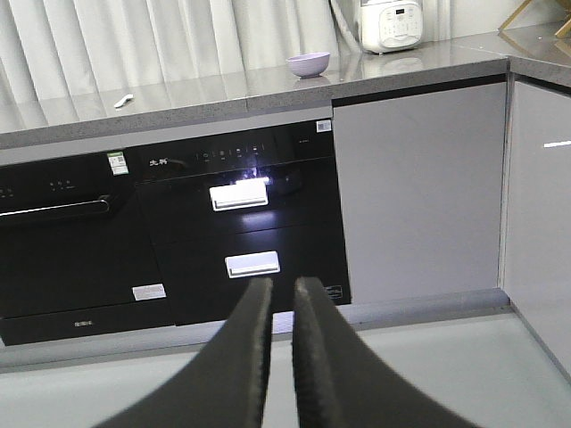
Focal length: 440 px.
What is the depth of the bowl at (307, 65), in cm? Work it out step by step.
Physical size ≈ 11.4 cm
Edges: (290, 68), (329, 62)
Size in pixels = √((329 − 290)² + (68 − 62)²) = 39 px
Depth = focal length × physical size ÷ size in pixels = 440 × 11.4 ÷ 39 = 128.6 cm
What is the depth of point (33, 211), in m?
1.279
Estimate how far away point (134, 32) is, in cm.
169.6
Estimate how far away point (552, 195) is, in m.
1.033
